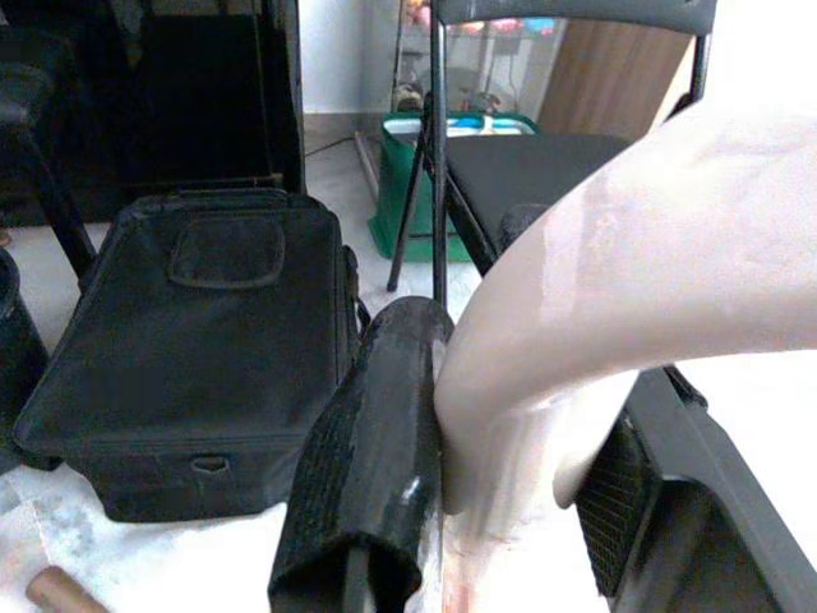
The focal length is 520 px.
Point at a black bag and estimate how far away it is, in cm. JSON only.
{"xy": [208, 344], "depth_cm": 68.5}
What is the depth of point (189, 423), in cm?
58.8
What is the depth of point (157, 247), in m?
0.822
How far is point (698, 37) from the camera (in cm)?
78.7
